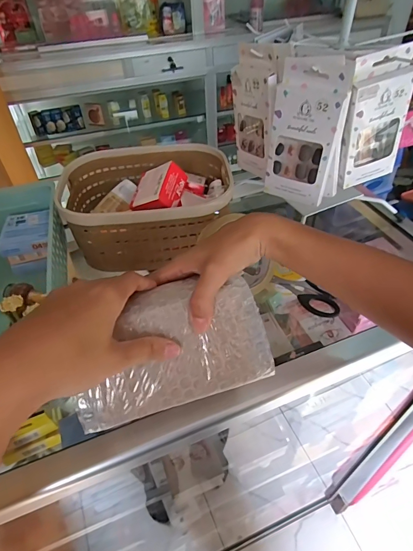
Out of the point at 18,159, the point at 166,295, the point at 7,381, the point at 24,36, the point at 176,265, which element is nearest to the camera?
the point at 7,381

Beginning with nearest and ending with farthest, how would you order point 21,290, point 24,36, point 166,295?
point 166,295, point 21,290, point 24,36

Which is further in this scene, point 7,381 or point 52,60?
point 52,60

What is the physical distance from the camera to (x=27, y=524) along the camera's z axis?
76.1 centimetres

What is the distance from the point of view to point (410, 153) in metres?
2.369

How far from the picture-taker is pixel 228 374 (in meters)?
0.291

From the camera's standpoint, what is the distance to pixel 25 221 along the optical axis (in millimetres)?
451

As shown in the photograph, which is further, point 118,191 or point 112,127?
point 112,127

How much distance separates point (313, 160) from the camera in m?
0.380

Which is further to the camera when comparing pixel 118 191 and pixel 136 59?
pixel 136 59

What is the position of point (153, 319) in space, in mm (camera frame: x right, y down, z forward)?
(-42, 35, 276)

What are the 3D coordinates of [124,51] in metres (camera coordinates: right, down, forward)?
(-0.360, -0.987, 1.546)

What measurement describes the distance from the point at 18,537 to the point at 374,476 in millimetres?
837

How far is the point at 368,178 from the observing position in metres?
0.429

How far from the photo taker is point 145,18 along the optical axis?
5.221ft

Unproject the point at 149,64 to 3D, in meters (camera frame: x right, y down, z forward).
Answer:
(-0.245, -0.911, 1.515)

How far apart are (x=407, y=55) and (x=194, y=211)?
26.2 centimetres

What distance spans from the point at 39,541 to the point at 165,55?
5.550 ft

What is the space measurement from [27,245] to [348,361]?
0.489 metres

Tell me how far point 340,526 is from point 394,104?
1243mm

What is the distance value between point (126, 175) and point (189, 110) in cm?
165.2

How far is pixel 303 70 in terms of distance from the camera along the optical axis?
34.1cm

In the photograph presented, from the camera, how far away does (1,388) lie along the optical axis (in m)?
0.184
